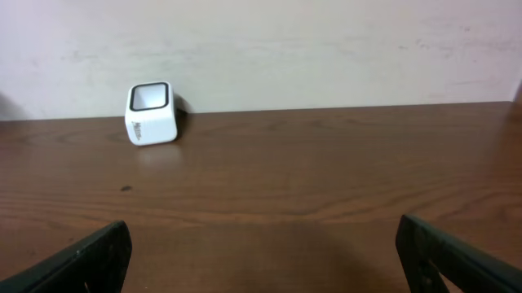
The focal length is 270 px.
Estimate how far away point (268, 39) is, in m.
0.525
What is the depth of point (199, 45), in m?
0.537
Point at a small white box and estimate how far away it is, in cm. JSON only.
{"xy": [151, 111], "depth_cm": 47.2}
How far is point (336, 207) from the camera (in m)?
0.333
